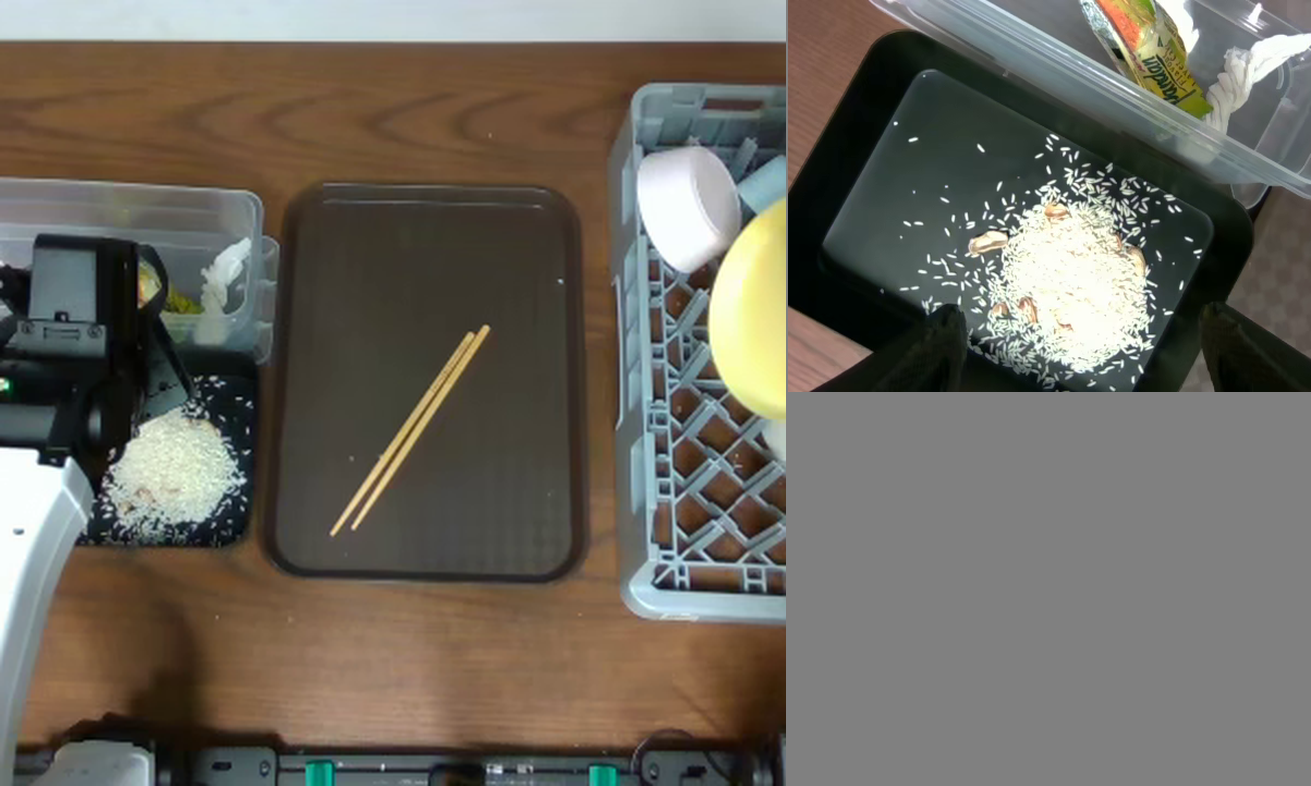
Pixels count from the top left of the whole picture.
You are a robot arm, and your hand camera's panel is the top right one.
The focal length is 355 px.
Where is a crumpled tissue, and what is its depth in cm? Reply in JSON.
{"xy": [1247, 66], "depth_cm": 23.8}
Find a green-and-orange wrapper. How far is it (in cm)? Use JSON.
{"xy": [1149, 54], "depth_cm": 23.9}
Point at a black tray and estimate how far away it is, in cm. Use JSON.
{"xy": [828, 185], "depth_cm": 24.0}
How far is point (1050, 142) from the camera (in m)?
0.258
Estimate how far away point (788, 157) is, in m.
0.259
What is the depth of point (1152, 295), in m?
0.255
